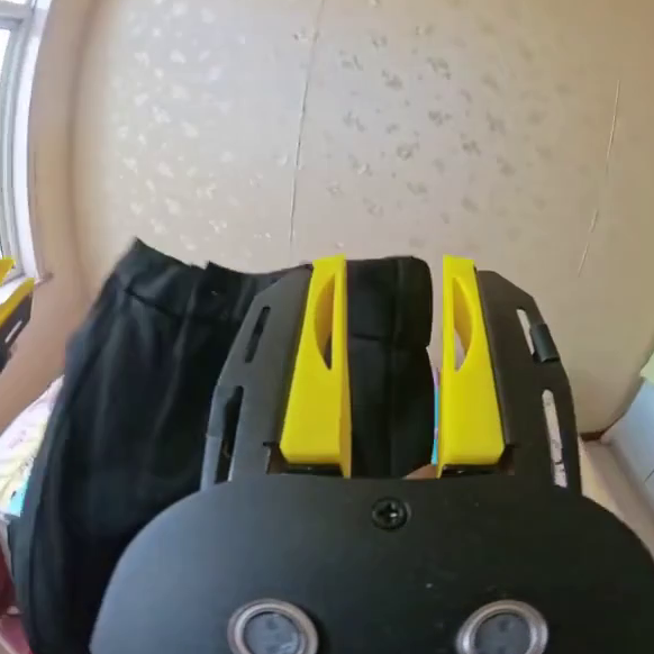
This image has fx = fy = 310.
Could you check which is nearer to the camera, the surface at column 603, row 385 or the surface at column 196, row 101?
The surface at column 196, row 101
How far is the surface at column 124, row 170 from where the picture was taken, in feet?
4.6 feet
What is the distance between the camera and the surface at column 180, row 146, in feet?
4.3 feet
